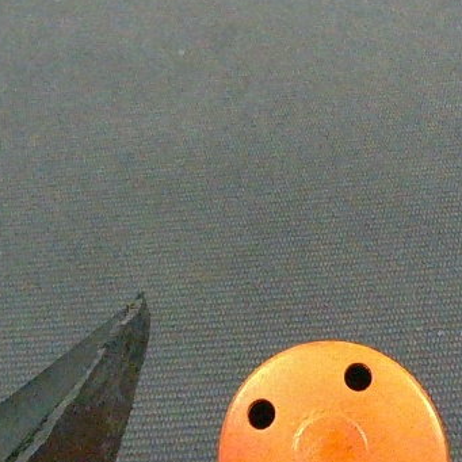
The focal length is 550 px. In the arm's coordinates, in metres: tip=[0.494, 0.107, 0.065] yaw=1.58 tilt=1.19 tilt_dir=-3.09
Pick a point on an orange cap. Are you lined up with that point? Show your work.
Orange cap: pixel (332, 435)
Spot straight below the gripper: (351, 363)
Offset right in the image ≈ -0.005 m
Offset up in the image ≈ -0.015 m
Image right, in the arm's axes = (cos(yaw), sin(yaw)) = (cos(1.58), sin(1.58)) = (-0.009, 1.000)
Image up, in the arm's axes = (-sin(yaw), cos(yaw)) = (-1.000, -0.009)
Move = offset right · image right + offset up · image up = -0.005 · (-0.009, 1.000) + (-0.015) · (-1.000, -0.009) = (0.015, -0.005) m
New position = tip + move = (0.494, 0.107) + (0.015, -0.005) = (0.509, 0.102) m
Length of the move = √(0.015² + (-0.005)²) = 0.016 m
Lined up (within 0.02 m)? 0.016 < 0.02, so yes
